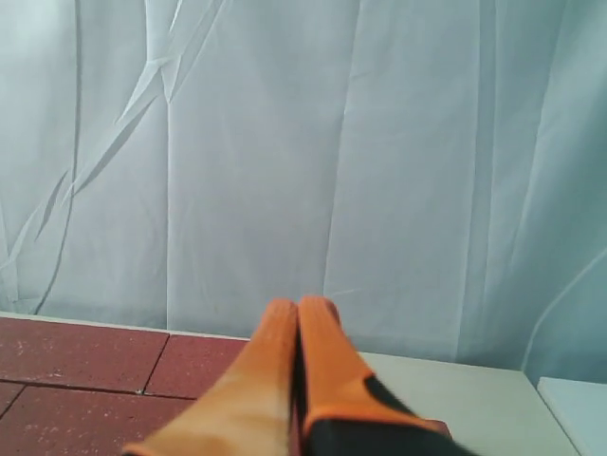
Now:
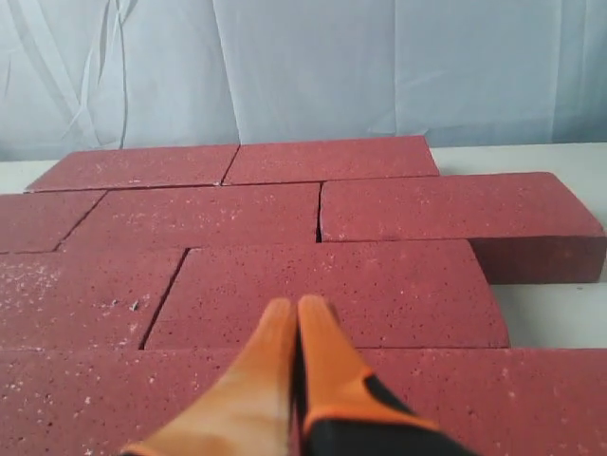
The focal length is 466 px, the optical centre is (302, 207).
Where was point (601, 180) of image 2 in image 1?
[493, 422]
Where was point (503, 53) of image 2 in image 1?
[418, 282]
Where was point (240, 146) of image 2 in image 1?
[169, 337]
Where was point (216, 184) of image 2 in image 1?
[135, 395]
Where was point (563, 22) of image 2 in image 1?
[469, 267]
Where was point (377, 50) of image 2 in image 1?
[312, 260]
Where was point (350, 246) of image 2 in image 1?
out of view
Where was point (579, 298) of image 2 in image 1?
out of view
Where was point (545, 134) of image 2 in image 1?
[450, 356]
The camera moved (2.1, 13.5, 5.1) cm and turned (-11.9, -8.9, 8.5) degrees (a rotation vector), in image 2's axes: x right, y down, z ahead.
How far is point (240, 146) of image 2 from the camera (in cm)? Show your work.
Match in image 1: (169, 337)
Lens distortion: small
With the camera's turn undone = (169, 337) rotated by (11.9, 8.9, -8.5) degrees = (260, 247)
Parallax in y = 247 - 146 = 101 px
Pixels from centre = 247 - 207 = 40 px
Depth = (focal length × move down - pixels from centre × move ahead) / parallax = (466 × 13.5 - 40 × 5.1) / 101 = (6291 - 204) / 101 = 6087 / 101 = 60.3 cm
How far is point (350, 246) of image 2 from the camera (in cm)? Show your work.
Match in image 1: out of view, so can't triangulate
Depth ≈ 38.8 cm
